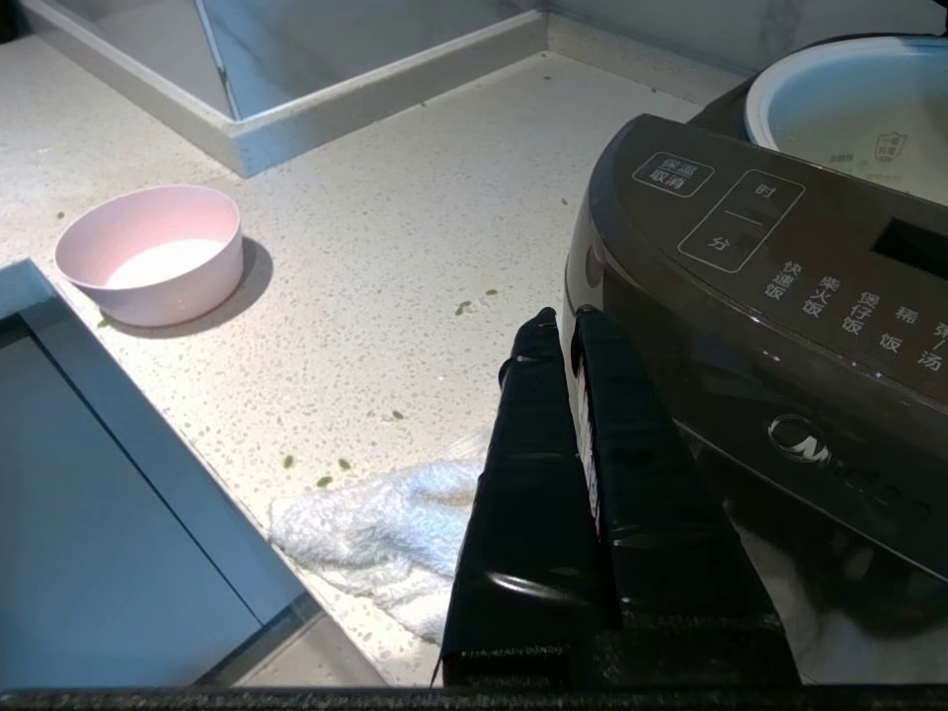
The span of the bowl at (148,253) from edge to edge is 11.6 centimetres.
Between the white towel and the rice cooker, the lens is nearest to the rice cooker.
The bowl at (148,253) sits 47.8 centimetres from the camera.
